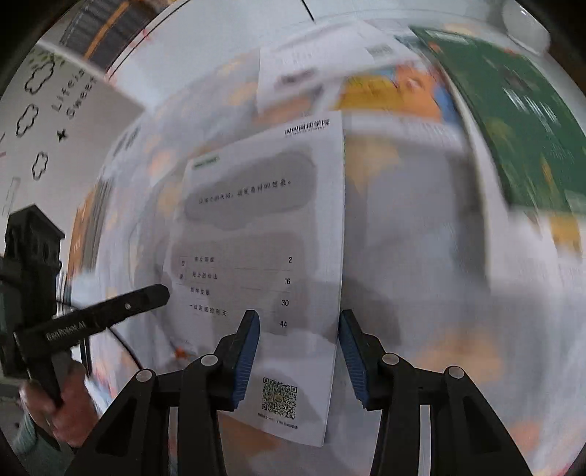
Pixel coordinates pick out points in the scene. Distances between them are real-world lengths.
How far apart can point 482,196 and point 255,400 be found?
0.606ft

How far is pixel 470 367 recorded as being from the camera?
0.275 ft

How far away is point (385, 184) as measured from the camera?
123mm

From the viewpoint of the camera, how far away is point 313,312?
0.388 ft

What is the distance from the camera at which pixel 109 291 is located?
0.25 meters

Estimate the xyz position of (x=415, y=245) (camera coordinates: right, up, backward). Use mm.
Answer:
(65, 8, -110)

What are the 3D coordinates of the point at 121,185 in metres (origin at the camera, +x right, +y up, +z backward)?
(-0.325, 0.138, -0.312)

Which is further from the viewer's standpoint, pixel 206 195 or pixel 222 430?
pixel 206 195

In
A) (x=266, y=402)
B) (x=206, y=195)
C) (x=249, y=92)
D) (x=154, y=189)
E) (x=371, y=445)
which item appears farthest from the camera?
(x=154, y=189)

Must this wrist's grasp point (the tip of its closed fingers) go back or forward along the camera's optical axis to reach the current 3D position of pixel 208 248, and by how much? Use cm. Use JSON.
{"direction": "forward", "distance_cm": 3.5}

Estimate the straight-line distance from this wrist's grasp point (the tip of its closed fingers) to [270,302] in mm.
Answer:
19

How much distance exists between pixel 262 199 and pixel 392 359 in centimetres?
12.1

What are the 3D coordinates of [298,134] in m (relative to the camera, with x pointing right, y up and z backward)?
(0.002, 0.088, -0.143)

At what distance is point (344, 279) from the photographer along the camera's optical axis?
0.12 m

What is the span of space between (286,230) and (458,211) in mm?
103

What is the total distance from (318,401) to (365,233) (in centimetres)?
10.0

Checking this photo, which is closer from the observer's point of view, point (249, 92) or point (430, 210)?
point (430, 210)

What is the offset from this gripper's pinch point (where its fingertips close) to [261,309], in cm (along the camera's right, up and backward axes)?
(-2.2, 0.7, -0.3)

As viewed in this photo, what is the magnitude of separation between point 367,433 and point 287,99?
0.27 meters

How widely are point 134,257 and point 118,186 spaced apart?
0.762 feet

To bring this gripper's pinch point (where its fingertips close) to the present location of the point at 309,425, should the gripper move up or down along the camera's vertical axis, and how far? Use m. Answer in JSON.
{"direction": "down", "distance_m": 0.064}

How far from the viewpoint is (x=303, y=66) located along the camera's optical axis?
179mm

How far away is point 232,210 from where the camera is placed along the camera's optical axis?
0.518ft

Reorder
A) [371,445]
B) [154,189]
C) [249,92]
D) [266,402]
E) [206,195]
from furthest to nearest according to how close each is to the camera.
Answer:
1. [154,189]
2. [249,92]
3. [206,195]
4. [266,402]
5. [371,445]

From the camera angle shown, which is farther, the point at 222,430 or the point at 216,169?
the point at 216,169

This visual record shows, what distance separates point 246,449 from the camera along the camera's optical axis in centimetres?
12.3

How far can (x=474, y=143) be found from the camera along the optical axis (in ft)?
0.29
